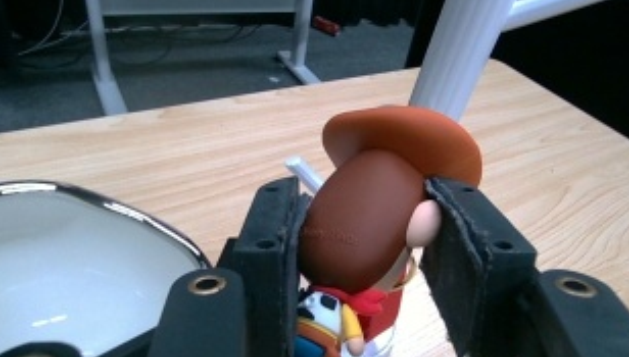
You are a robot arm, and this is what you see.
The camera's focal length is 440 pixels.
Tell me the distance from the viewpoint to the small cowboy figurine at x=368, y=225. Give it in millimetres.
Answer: 92 millimetres
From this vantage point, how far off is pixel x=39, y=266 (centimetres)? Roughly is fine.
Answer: 19 centimetres
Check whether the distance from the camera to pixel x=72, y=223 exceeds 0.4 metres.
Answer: Nope
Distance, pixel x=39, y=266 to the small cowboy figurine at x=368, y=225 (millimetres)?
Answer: 162 millimetres
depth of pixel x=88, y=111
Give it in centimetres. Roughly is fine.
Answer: 159 centimetres
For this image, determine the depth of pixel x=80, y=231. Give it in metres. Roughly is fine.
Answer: 0.19 metres
